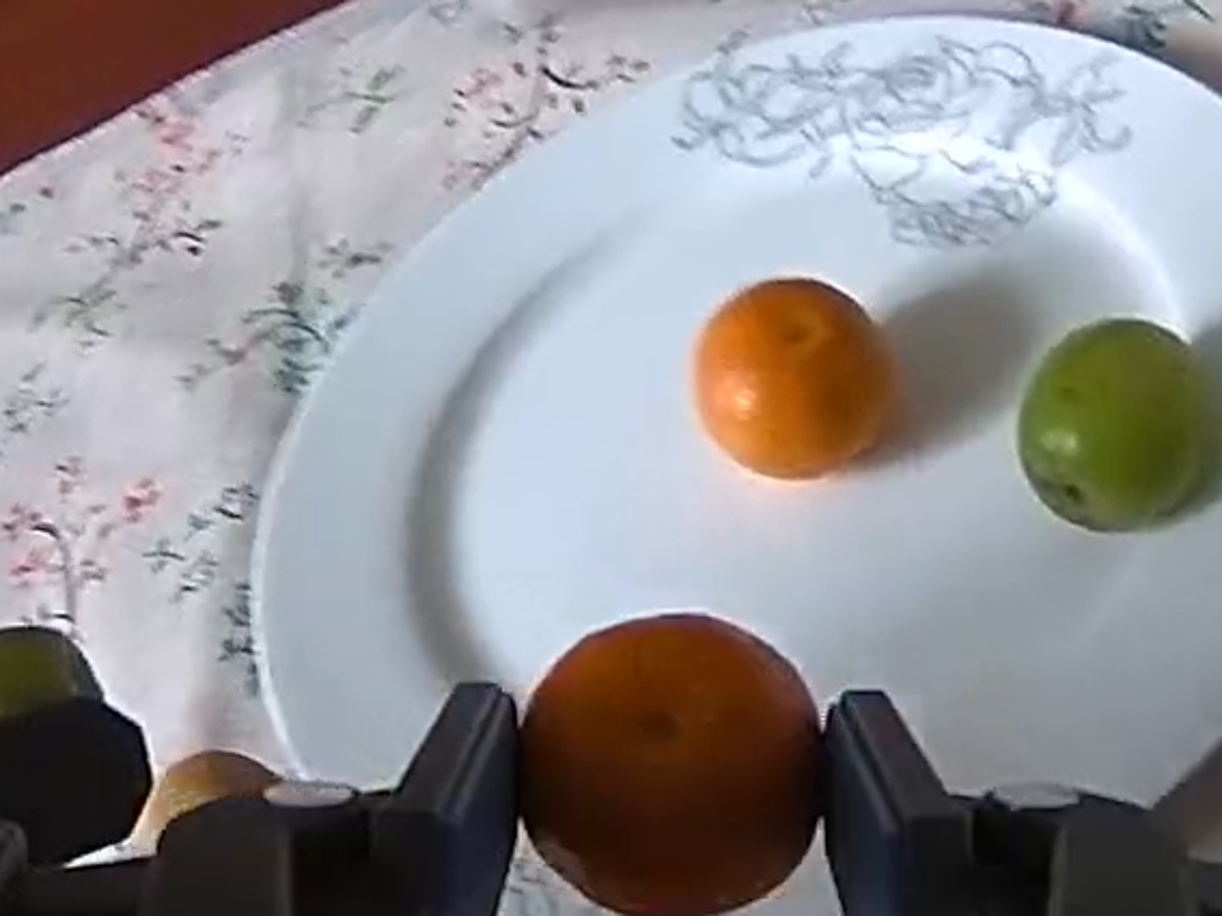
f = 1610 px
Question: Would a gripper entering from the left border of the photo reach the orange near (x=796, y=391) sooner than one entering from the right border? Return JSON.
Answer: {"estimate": "no"}

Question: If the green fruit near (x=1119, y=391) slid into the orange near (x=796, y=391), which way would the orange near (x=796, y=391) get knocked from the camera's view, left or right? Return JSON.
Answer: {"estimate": "left"}

